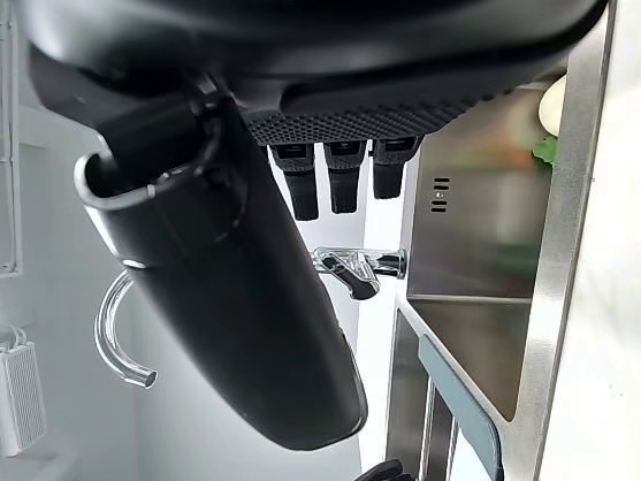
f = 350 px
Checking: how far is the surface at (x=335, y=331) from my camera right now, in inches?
3.1 in
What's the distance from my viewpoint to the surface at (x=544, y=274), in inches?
6.8 in
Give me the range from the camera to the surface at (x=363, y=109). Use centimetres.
6.3 cm
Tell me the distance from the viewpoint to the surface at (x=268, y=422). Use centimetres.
7.9 cm
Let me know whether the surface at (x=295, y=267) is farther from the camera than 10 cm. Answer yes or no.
no
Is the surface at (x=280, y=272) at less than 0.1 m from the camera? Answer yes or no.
yes
